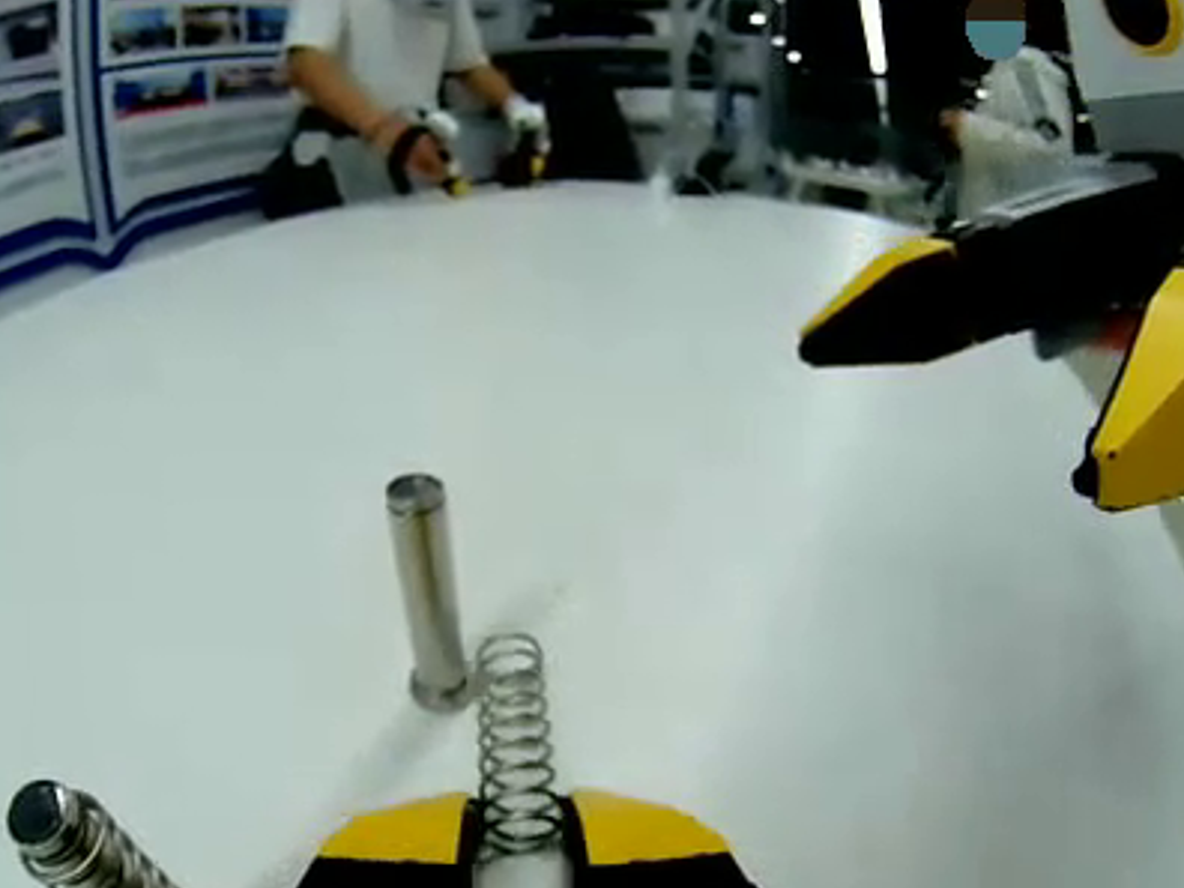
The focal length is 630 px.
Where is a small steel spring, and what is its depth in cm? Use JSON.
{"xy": [512, 707], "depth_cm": 14.6}
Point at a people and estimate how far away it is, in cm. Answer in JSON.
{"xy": [381, 31], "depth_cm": 110.5}
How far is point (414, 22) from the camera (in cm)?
114.8
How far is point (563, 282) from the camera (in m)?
0.502
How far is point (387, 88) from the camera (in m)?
1.195
